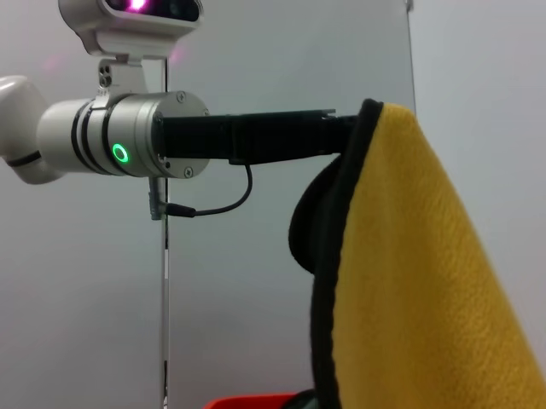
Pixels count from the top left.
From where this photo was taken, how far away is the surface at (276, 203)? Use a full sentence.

The surface at (276, 203) has a depth from the camera of 77.5 centimeters.

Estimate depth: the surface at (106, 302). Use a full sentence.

The estimated depth of the surface at (106, 302) from the camera is 67.7 centimeters.

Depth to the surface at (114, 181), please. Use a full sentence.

The distance between the camera and the surface at (114, 181) comes out to 71.8 centimeters.

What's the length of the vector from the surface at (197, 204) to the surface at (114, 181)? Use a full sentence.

The real-world distance between the surface at (197, 204) and the surface at (114, 181) is approximately 11.7 centimeters.

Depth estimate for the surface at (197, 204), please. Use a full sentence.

Seen from the camera, the surface at (197, 204) lies at a depth of 74.5 centimeters.

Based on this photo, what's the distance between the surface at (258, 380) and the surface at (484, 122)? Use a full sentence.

A string stretched from the surface at (258, 380) to the surface at (484, 122) would measure 47.2 centimeters.

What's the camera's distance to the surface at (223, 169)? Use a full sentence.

Relative to the camera, the surface at (223, 169) sits at a depth of 76.6 centimeters.

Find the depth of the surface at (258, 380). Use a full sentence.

From the viewpoint of this photo, the surface at (258, 380) is 70.7 centimeters away.

